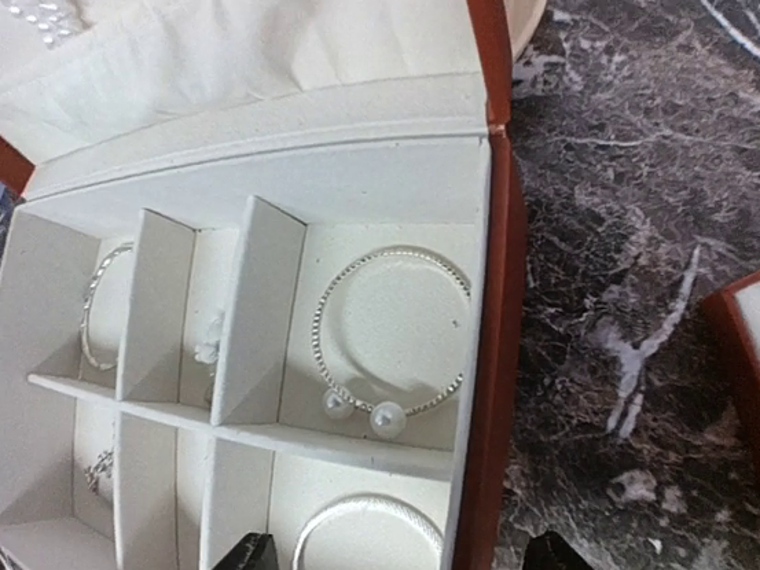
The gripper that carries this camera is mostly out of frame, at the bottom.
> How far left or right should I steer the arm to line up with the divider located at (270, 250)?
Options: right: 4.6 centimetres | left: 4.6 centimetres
left: 4.6 centimetres
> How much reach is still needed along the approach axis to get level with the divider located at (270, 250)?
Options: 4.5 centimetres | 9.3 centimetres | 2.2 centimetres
9.3 centimetres
